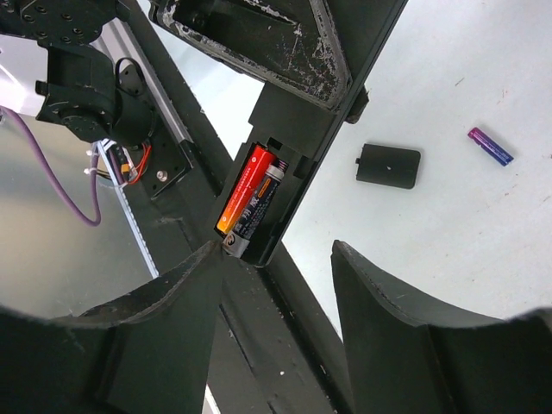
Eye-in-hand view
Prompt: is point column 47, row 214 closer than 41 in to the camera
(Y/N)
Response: Y.

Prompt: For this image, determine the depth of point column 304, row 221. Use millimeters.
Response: 363 mm.

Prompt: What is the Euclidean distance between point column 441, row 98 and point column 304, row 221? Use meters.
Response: 0.180 m.

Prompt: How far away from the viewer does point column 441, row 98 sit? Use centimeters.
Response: 32.4 cm.

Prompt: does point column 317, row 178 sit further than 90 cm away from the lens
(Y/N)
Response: N.

